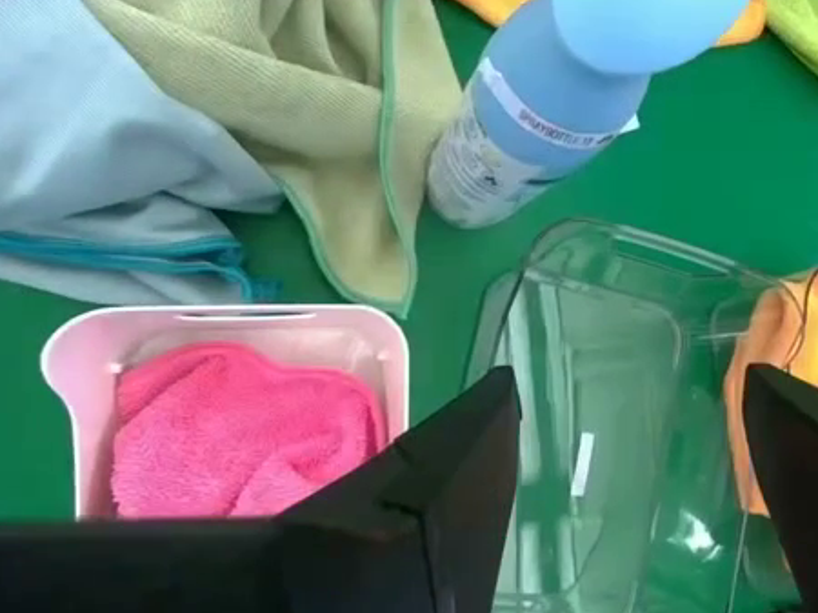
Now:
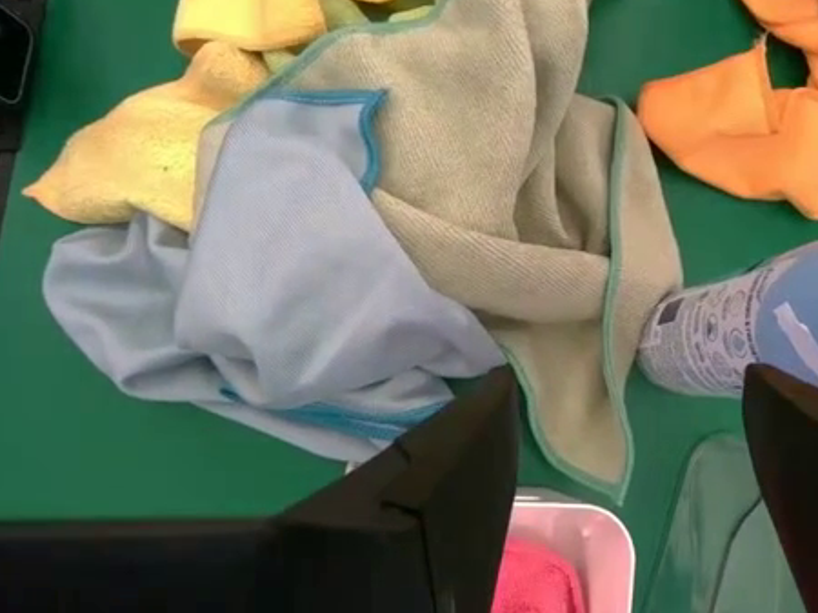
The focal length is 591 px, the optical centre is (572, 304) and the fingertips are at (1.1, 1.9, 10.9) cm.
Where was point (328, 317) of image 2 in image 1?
[40, 120]
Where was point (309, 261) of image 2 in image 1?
[6, 53]
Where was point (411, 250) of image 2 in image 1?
[136, 51]
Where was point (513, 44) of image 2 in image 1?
out of view
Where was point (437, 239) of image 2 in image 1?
[165, 41]
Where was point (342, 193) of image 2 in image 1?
out of view
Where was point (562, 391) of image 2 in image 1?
[349, 228]
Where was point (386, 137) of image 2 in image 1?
out of view
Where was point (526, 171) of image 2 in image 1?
out of view
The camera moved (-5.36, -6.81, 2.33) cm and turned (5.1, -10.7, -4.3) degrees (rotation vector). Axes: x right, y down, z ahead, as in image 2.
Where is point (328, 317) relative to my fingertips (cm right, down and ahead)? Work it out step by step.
In image 1: (40, 120)
Lens distortion: small
Without the rotation = (40, 120) rotated by (-5.1, 10.7, 4.3) degrees = (232, 166)
Disparity in y = 166 - 317 = -151 px
Pixels from centre = 166 - 304 = -138 px
Depth = (focal length * move down - pixels from centre * move ahead) / disparity = (591 * (-6.81) - (-138) * 2.33) / (-151) = (-4024.71 - (-321.54)) / (-151) = -3703.17 / (-151) = 24.5 cm
Right of the camera = (x - centre x) * depth / focal length = (328 - 572) * 24.5 / 591 = -10.1 cm
Down from the camera = (y - centre y) * depth / focal length = (317 - 304) * 24.5 / 591 = 0.5 cm
Offset = (right, down, depth) - fingertips = (-10.1, 0.5, 24.5) - (1.1, 1.9, 10.9) = (-11.2, -1.4, 13.6) cm
Is that point where the fingertips would close? no
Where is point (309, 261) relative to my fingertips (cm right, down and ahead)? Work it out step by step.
In image 1: (6, 53)
Lens distortion: small
Without the rotation = (6, 53) rotated by (-5.1, 10.7, 4.3) degrees = (215, 111)
Disparity in y = 111 - 261 = -150 px
Pixels from centre = 111 - 304 = -193 px
Depth = (focal length * move down - pixels from centre * move ahead) / disparity = (591 * (-6.81) - (-193) * 2.33) / (-150) = (-4024.71 - (-449.69)) / (-150) = -3575.02 / (-150) = 23.8 cm
Right of the camera = (x - centre x) * depth / focal length = (309 - 572) * 23.8 / 591 = -10.6 cm
Down from the camera = (y - centre y) * depth / focal length = (261 - 304) * 23.8 / 591 = -1.7 cm
Offset = (right, down, depth) - fingertips = (-10.6, -1.7, 23.8) - (1.1, 1.9, 10.9) = (-11.7, -3.6, 12.9) cm
Is that point where the fingertips would close? no
